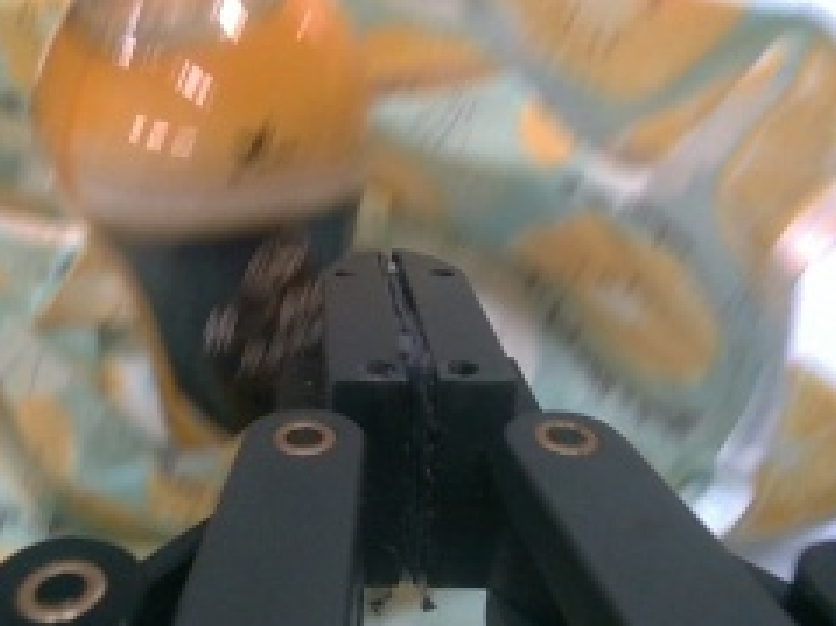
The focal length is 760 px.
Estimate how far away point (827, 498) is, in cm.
18.5
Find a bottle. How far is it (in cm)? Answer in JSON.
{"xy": [197, 99], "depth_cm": 11.5}
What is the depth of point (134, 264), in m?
0.139
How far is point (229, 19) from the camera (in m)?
0.115
